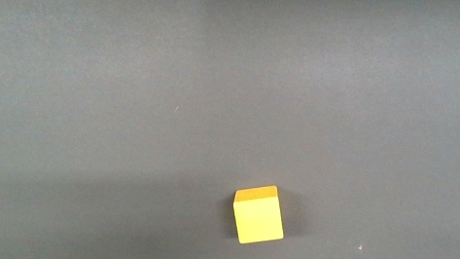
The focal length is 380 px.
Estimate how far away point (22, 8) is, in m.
0.433
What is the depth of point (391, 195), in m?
0.457
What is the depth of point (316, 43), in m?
0.428
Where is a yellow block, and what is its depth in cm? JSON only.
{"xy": [256, 205], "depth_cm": 41.3}
